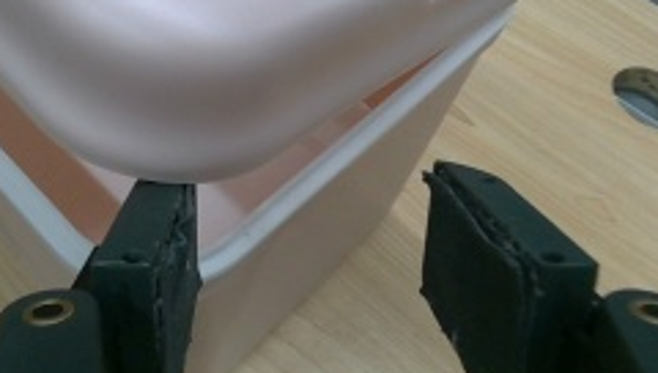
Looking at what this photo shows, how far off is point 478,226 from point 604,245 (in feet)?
0.80

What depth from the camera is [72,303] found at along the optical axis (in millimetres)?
66

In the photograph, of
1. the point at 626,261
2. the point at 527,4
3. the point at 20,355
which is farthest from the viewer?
the point at 527,4

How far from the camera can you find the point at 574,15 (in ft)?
1.31

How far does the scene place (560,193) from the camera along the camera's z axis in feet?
1.04

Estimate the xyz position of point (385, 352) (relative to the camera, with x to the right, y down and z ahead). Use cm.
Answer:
(2.2, 6.8, 25.2)

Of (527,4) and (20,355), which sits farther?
(527,4)

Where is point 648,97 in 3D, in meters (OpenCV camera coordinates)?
(0.186, -0.053, 0.371)

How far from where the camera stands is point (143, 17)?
0.08m

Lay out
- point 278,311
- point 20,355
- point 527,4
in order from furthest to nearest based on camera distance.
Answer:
point 527,4 > point 278,311 > point 20,355

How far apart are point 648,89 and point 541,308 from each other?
35.1cm

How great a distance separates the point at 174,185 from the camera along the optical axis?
0.297 feet

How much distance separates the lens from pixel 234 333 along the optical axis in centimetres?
18.1

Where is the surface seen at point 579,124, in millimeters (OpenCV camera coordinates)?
(137, -34, 346)

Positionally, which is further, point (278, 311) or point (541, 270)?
point (278, 311)

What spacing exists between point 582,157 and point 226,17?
29.2 cm

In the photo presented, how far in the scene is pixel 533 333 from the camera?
0.243ft

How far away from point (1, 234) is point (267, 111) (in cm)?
20.7

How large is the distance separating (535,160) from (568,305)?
10.45 inches

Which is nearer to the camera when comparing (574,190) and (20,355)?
(20,355)

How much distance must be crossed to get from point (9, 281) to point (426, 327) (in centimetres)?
17.6

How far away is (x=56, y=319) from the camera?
63mm

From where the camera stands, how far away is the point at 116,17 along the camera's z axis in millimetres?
77
